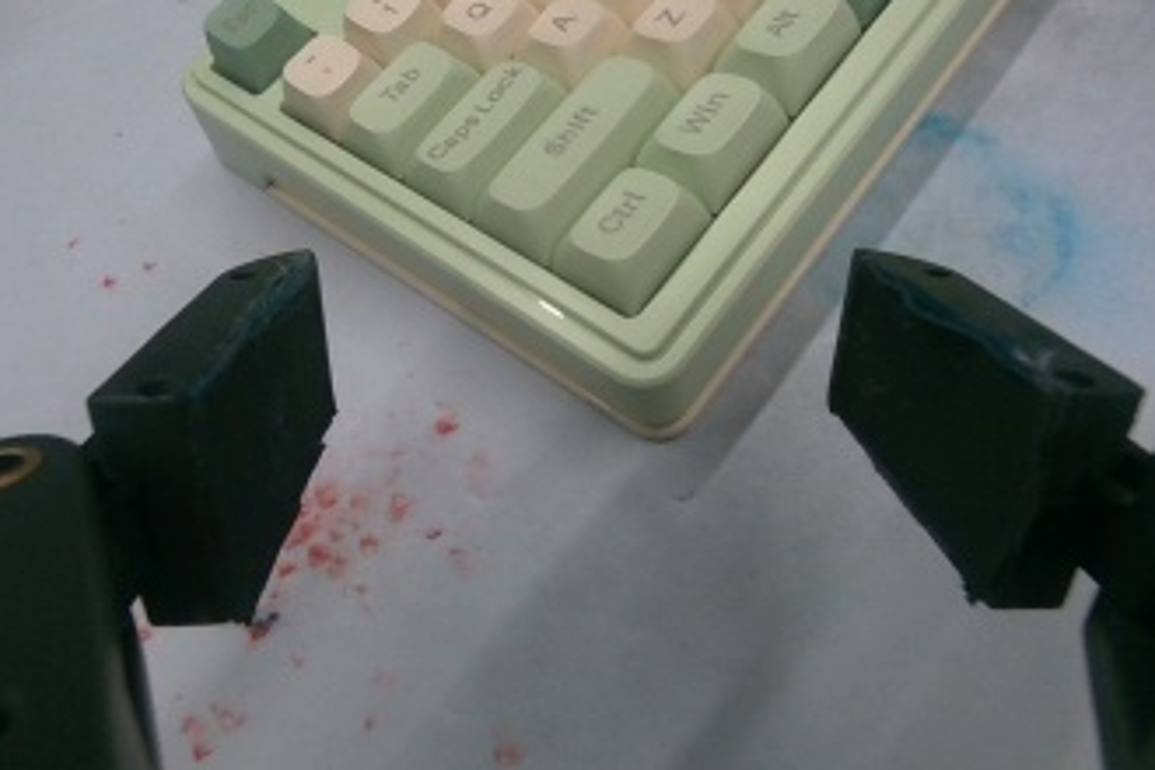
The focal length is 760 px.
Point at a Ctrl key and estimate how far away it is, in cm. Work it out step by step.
Pixel: (635, 232)
Edge pixels: (591, 287), (672, 182)
Apparent size = √((672 - 591)² + (287 - 182)²) = 133 px
Actual size ≈ 2.2 cm
Distance = focal length × actual size / apparent size = 760 × 2.2 / 133 = 12.6 cm
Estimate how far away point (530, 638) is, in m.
0.125
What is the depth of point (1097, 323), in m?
0.123
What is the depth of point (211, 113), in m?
0.172
